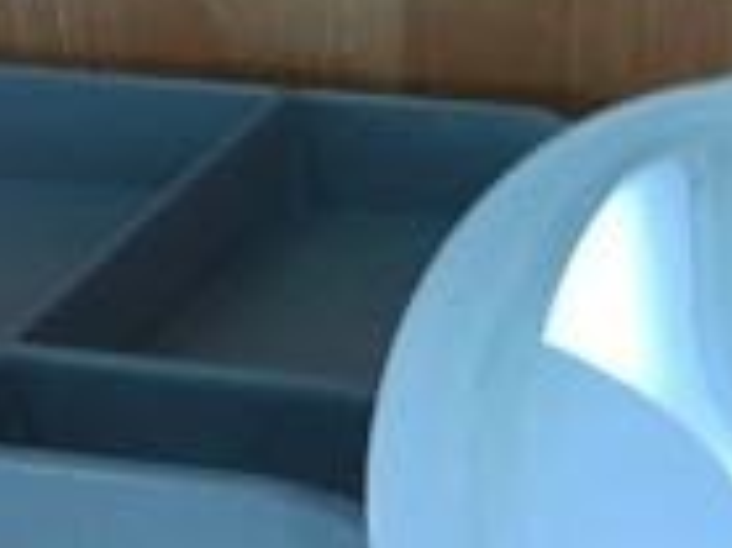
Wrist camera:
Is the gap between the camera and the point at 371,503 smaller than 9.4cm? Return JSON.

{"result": false}

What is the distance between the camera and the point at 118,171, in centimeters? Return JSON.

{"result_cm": 25.8}

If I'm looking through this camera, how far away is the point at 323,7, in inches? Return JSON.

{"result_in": 9.9}

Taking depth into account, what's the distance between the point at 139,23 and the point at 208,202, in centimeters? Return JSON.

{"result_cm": 5.6}

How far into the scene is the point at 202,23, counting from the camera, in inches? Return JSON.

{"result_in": 10.2}

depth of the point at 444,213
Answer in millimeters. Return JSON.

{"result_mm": 246}

